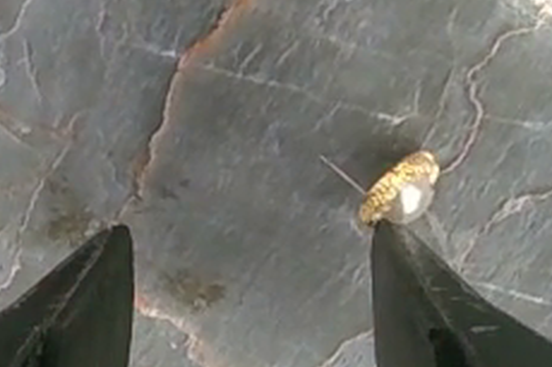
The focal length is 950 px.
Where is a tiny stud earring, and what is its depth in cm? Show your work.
Position in the image: (399, 197)
Edges: (370, 227), (436, 161)
Span in pixels = √((436 - 370)² + (227 - 161)²) = 93 px
True span ≈ 1.6 cm
Distance from the camera = focal length · true span / span in pixels = 950 · 1.6 / 93 = 16.3 cm
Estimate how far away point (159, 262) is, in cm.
16.7
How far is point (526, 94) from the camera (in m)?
0.146
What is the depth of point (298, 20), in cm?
14.3
